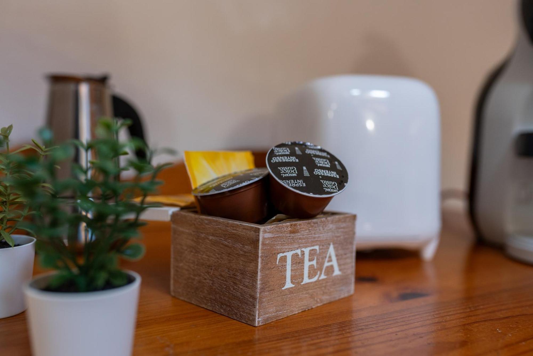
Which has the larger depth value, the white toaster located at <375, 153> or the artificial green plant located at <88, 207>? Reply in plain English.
the white toaster
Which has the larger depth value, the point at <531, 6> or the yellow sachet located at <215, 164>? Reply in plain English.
the point at <531, 6>
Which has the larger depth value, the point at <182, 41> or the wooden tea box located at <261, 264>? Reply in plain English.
the point at <182, 41>
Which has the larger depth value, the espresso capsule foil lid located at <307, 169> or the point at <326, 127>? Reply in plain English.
the point at <326, 127>
